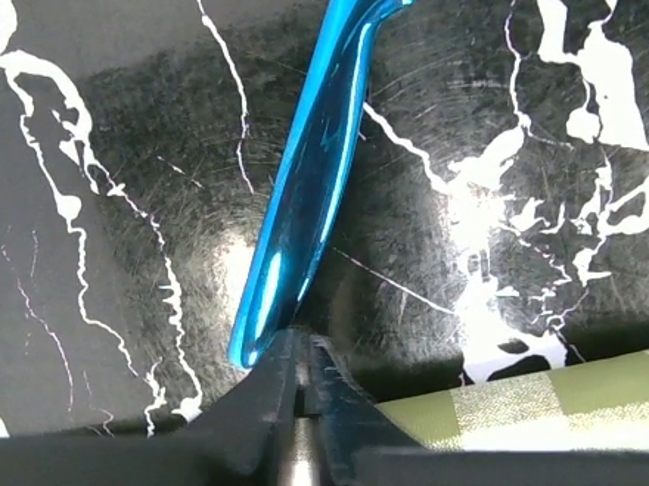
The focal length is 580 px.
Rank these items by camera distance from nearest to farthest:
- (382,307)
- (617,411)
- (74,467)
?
(74,467) → (617,411) → (382,307)

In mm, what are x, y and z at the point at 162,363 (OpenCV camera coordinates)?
(-48, 35, 166)

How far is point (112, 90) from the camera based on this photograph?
14.9 cm

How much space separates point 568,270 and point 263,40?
9.8 centimetres

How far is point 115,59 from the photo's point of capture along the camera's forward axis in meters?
0.15

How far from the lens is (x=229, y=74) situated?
14.6 cm

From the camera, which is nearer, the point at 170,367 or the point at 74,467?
the point at 74,467

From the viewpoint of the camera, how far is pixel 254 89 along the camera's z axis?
0.15 m

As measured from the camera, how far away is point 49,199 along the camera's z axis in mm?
157

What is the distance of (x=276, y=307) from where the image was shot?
151 millimetres

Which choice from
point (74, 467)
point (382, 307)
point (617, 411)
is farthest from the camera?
point (382, 307)

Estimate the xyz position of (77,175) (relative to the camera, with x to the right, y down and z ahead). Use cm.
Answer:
(-6.7, -1.8, 15.5)

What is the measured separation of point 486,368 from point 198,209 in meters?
0.09

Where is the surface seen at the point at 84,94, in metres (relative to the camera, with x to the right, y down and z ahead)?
(-0.062, -0.039, 0.149)

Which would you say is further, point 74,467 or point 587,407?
point 587,407

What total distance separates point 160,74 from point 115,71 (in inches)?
0.46

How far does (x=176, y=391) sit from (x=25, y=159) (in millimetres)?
78

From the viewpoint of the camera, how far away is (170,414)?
0.17 m

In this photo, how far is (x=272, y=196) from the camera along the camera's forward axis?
149 millimetres

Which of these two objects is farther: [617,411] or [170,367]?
[170,367]

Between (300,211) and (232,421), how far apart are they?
73mm

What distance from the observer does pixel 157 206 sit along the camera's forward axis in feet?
0.51

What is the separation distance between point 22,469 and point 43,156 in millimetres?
140
